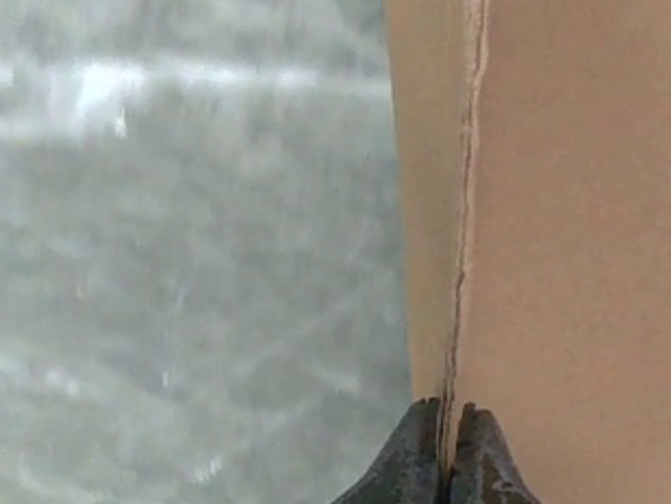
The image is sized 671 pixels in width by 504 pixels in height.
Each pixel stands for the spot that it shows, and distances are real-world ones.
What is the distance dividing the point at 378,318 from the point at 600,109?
6.6 cm

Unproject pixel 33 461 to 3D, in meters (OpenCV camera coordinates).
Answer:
(-0.063, 0.045, 0.211)

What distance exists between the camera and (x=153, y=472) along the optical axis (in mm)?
214

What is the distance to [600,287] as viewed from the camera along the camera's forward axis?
0.191 metres

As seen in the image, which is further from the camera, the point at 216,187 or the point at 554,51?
the point at 216,187

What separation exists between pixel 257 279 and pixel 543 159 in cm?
6.6

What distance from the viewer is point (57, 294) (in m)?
0.203

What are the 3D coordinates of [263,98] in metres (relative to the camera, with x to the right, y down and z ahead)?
(-0.013, -0.031, 0.197)

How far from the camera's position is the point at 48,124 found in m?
0.195

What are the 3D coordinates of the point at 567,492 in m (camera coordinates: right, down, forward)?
(0.051, 0.053, 0.199)

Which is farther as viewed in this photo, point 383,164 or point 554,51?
point 383,164

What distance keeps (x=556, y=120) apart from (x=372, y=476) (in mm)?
98

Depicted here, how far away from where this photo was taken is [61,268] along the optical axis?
202 millimetres

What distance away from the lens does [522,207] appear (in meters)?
0.184

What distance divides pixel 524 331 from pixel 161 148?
3.22 inches

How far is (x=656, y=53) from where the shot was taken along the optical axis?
0.184m

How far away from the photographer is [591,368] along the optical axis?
0.195m

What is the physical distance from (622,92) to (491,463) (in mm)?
101

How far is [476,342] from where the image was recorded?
0.615 feet

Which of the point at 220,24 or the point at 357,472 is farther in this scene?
the point at 357,472

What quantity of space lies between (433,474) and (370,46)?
0.110 meters
